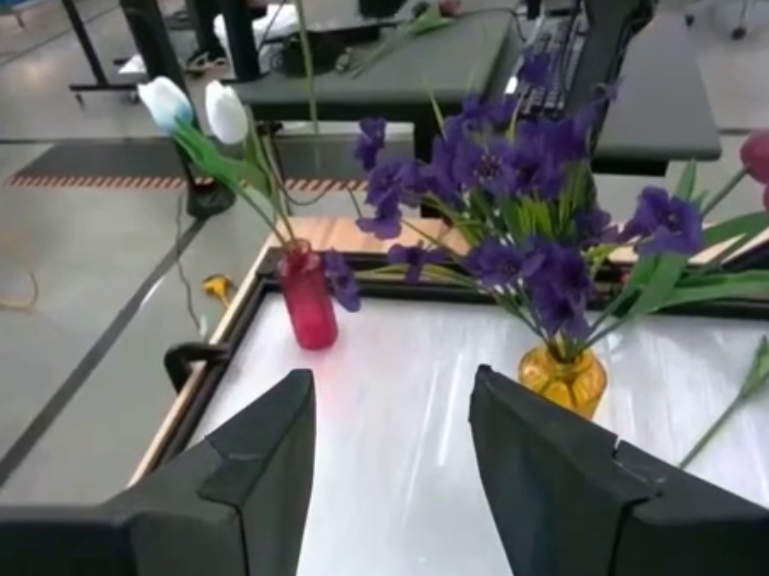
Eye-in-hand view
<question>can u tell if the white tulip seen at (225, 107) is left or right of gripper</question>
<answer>left</answer>
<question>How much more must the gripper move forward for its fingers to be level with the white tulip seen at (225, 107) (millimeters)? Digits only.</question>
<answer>343</answer>
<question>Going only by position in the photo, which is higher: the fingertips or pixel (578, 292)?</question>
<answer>pixel (578, 292)</answer>
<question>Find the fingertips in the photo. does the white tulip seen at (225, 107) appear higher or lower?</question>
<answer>higher</answer>
